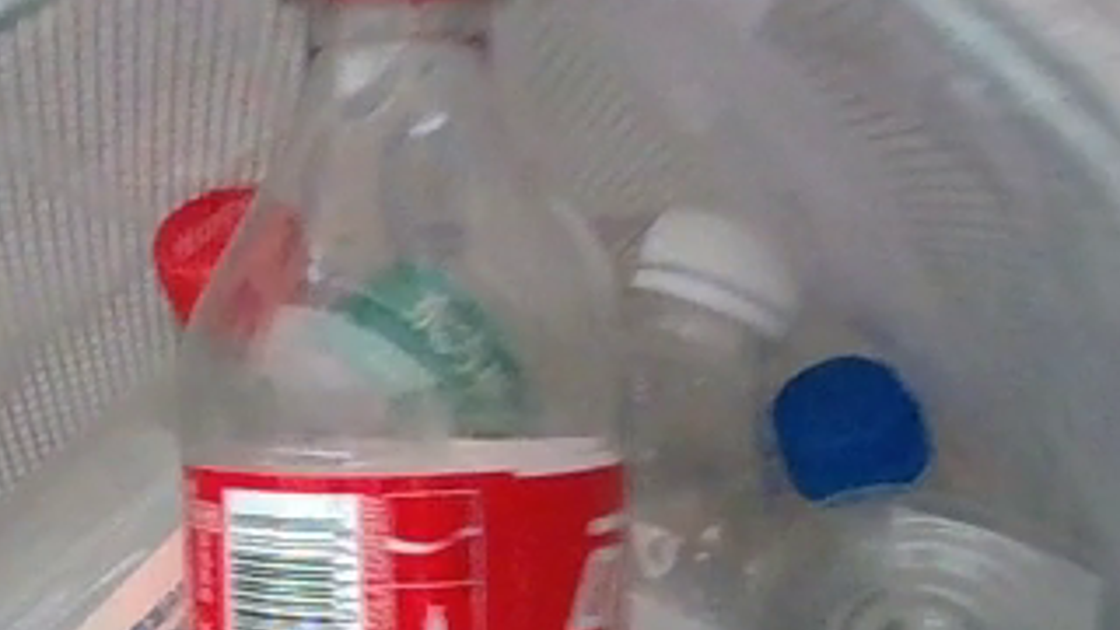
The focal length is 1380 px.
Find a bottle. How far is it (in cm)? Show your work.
Position in the image: (400, 369)
Endpoints: (190, 523), (620, 510)
Size in pixels = √((620 − 190)² + (523 − 510)²) = 430 px
Actual size ≈ 5.6 cm
Distance = focal length × actual size ÷ size in pixels = 1380 × 5.6 ÷ 430 = 18.0 cm
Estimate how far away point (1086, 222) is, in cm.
14.9
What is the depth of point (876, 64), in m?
0.163
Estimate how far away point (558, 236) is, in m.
0.191
